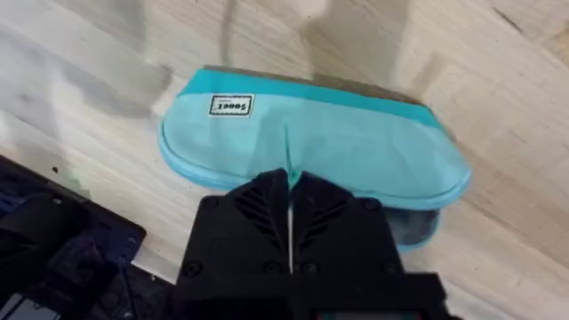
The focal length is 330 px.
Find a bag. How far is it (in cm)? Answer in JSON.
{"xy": [356, 152], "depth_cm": 22.1}
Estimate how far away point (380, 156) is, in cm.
22.1
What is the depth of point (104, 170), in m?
0.353
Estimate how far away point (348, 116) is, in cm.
23.4
